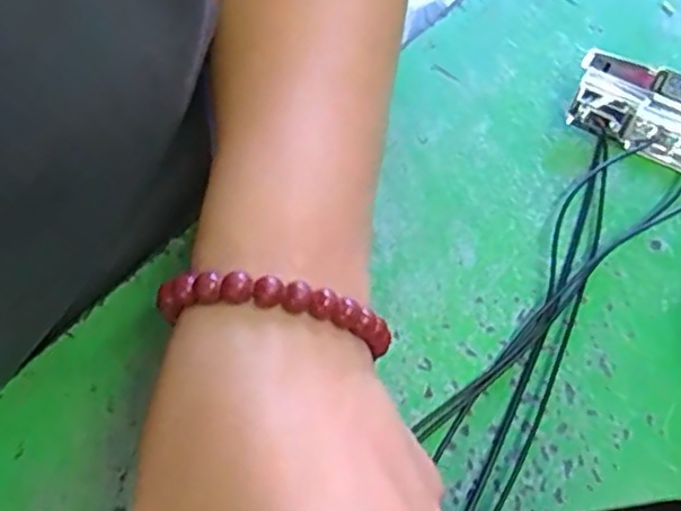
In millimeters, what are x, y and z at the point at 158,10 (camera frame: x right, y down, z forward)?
(-44, -60, 175)

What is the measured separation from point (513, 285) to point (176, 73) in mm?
143

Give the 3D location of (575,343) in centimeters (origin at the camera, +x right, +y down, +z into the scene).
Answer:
(8.5, 3.2, 25.1)

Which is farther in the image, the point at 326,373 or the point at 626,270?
the point at 626,270

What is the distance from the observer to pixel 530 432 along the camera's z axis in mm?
236

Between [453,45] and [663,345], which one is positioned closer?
[663,345]

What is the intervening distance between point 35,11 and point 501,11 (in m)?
0.234

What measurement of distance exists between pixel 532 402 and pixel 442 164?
10.3 centimetres

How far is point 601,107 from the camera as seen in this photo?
28.1 cm

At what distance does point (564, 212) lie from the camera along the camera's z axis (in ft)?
0.910

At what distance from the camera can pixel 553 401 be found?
242 mm

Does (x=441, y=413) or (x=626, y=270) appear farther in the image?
(x=626, y=270)

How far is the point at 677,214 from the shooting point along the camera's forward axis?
273 mm

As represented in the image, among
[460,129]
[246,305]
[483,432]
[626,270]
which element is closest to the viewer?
[246,305]

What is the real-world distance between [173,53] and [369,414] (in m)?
0.106

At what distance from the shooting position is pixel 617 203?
0.906 feet

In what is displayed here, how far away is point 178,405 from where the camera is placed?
0.569 feet

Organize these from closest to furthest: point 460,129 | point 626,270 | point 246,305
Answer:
point 246,305
point 626,270
point 460,129

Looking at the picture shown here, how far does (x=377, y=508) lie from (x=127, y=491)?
3.92 inches

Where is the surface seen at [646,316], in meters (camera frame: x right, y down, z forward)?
(0.115, 0.023, 0.257)

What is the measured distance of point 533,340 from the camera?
0.251 meters

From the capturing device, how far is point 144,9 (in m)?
0.173

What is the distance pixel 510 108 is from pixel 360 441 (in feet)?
0.586
